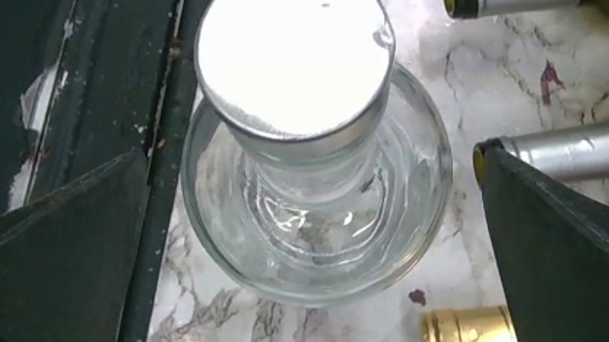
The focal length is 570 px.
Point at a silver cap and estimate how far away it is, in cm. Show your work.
Position in the image: (295, 37)
Endpoints: (196, 58), (393, 58)
Span in the image = 393 - 196 = 197 px
True span ≈ 3.2 cm
Distance from the camera = focal length · true span / span in the image = 570 · 3.2 / 197 = 9.3 cm
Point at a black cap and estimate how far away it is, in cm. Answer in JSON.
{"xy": [462, 0], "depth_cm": 30.0}
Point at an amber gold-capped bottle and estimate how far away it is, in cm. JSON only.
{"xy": [462, 339], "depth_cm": 25.9}
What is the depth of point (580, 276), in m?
0.088
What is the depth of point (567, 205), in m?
0.102
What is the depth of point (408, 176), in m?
0.182
